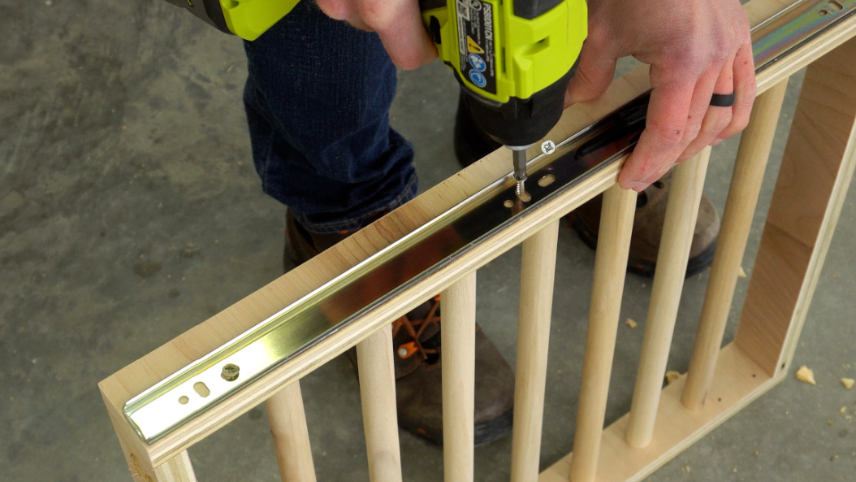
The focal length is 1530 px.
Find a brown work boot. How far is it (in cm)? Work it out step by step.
Position in the image: (425, 359)
Endpoints: (284, 227), (507, 433)
Span in the image = √((507 − 284)² + (433 − 227)²) = 304 px
Actual span ≈ 26.8 cm
Distance from the camera = focal length × actual span / span in the image = 1530 × 26.8 / 304 = 134.9 cm
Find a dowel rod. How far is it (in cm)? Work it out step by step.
Position in the image: (732, 241)
Endpoints: (691, 405), (776, 84)
Span in the image = √((776 − 691)² + (405 − 84)²) = 332 px
Actual span ≈ 26.4 cm
Distance from the camera = focal length × actual span / span in the image = 1530 × 26.4 / 332 = 121.7 cm
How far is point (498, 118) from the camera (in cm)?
92.3
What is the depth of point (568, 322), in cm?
145.0
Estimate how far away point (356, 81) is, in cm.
115.6
